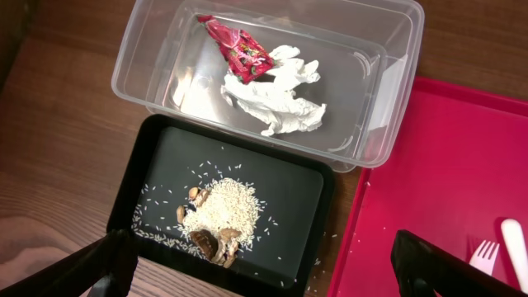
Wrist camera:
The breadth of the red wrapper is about 0.04m.
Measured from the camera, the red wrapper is 0.36m away.
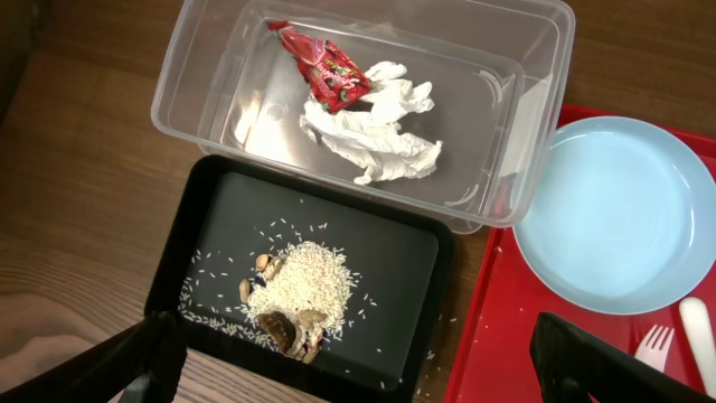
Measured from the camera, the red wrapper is 0.36m away.
